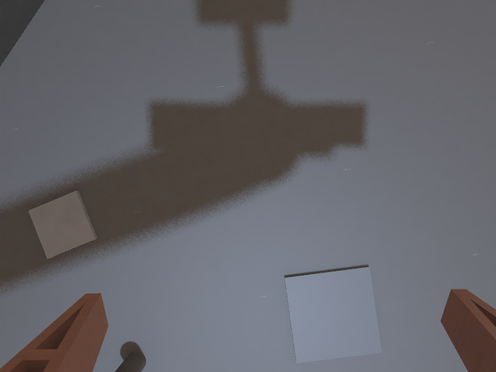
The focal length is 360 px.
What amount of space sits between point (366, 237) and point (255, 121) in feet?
0.55

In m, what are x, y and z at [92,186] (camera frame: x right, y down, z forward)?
(-0.166, 0.000, 0.387)

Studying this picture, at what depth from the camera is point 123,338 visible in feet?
1.25

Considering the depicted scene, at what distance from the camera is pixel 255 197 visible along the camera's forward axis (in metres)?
0.38

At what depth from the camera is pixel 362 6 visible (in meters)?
0.38

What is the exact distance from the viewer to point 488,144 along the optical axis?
1.238ft

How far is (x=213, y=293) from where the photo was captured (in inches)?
14.99

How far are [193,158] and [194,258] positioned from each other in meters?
0.10

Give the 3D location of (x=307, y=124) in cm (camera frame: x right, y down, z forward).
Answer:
(6.2, -6.5, 38.3)

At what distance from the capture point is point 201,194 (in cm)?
38.4

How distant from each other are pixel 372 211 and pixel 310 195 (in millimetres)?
67

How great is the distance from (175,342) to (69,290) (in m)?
0.12

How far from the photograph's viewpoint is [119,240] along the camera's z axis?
1.262ft

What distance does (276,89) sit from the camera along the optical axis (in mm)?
384
